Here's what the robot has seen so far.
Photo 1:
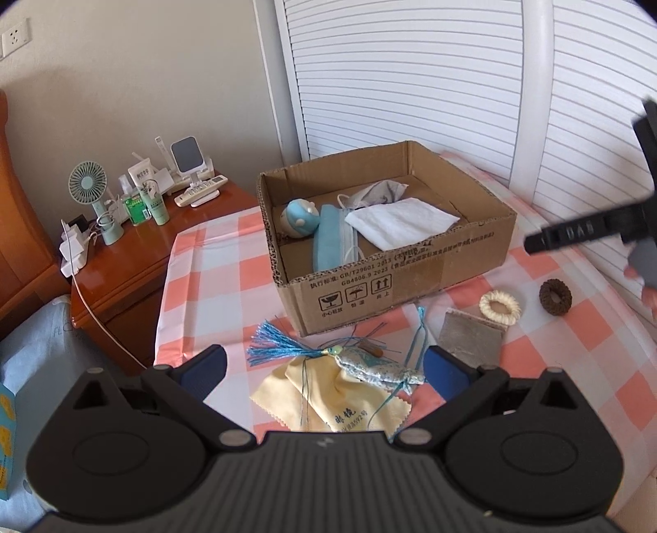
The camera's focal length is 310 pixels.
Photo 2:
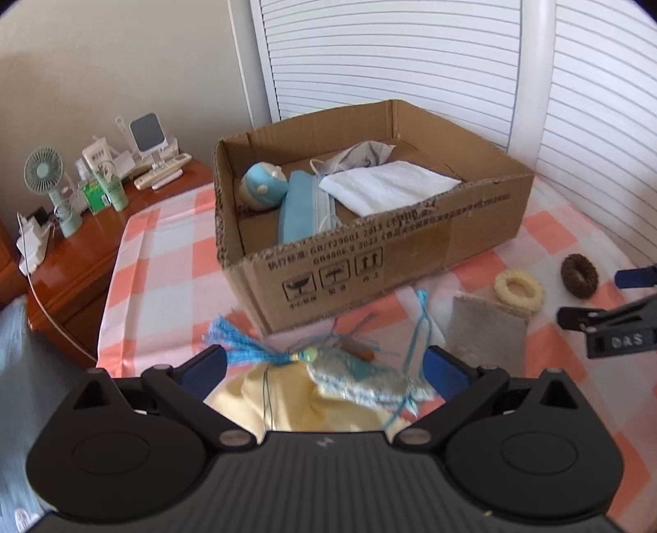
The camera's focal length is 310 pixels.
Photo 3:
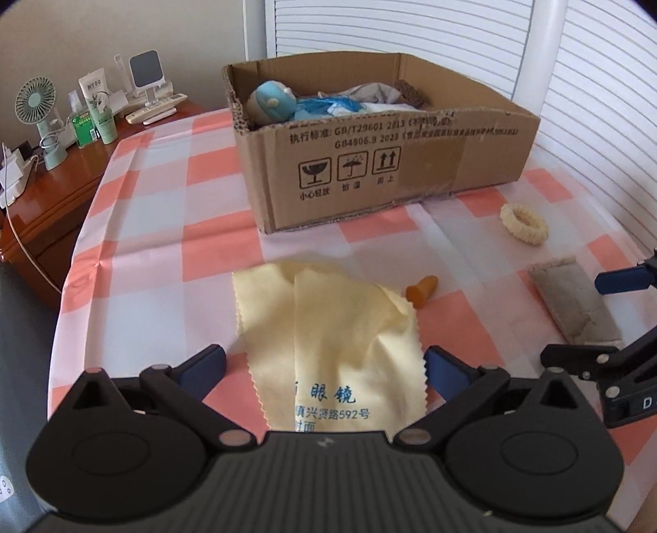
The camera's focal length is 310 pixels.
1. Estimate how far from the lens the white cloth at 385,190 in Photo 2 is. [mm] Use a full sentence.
The white cloth at 385,190 in Photo 2 appears at a camera distance of 281 mm.
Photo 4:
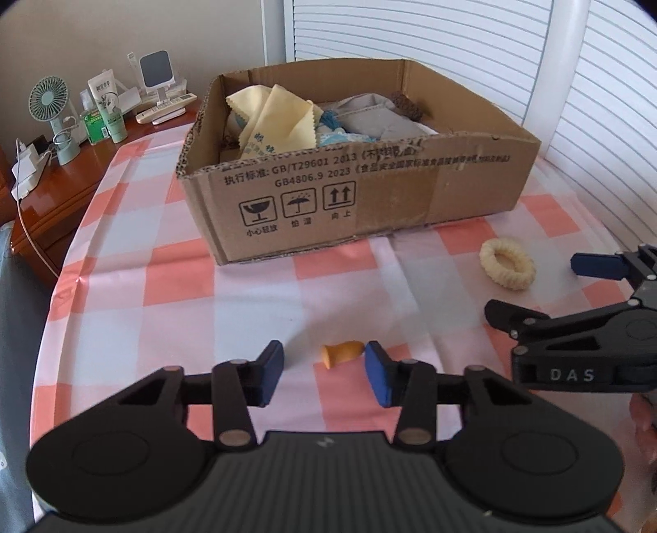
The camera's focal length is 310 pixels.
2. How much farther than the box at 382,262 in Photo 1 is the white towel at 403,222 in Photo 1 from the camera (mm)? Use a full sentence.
Along the optical axis, the white towel at 403,222 in Photo 1 is offset behind the box at 382,262 in Photo 1 by 104 mm.
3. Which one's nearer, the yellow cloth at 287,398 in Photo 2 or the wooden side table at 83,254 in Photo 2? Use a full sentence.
For the yellow cloth at 287,398 in Photo 2 versus the wooden side table at 83,254 in Photo 2, closer to the camera is the yellow cloth.
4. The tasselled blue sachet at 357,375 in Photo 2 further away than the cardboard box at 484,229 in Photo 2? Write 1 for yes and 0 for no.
0
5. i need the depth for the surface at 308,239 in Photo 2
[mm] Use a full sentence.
From the lens, the surface at 308,239 in Photo 2 is about 173 mm away.
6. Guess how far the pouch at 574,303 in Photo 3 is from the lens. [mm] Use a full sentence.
The camera sees the pouch at 574,303 in Photo 3 at a depth of 158 mm.
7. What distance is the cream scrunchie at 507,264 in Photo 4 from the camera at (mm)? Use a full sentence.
The distance from the camera to the cream scrunchie at 507,264 in Photo 4 is 202 mm.
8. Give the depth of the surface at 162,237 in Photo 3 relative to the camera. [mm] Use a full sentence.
Along the camera's viewing axis, the surface at 162,237 in Photo 3 is 204 mm out.
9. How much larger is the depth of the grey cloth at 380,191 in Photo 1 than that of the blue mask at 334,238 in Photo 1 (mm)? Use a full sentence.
The grey cloth at 380,191 in Photo 1 sits deeper in the scene than the blue mask at 334,238 in Photo 1, by 58 mm.
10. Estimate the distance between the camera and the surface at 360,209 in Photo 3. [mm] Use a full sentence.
The camera is separated from the surface at 360,209 in Photo 3 by 213 mm.
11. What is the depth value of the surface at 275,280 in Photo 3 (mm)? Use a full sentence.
In camera coordinates, the surface at 275,280 in Photo 3 has a depth of 163 mm.
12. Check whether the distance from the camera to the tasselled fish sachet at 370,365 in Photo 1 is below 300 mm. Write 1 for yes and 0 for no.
1
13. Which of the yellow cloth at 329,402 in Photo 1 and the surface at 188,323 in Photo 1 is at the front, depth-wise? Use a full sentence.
Of the yellow cloth at 329,402 in Photo 1 and the surface at 188,323 in Photo 1, the lower depth value goes to the yellow cloth at 329,402 in Photo 1.
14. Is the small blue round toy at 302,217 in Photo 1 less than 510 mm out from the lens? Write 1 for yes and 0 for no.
1
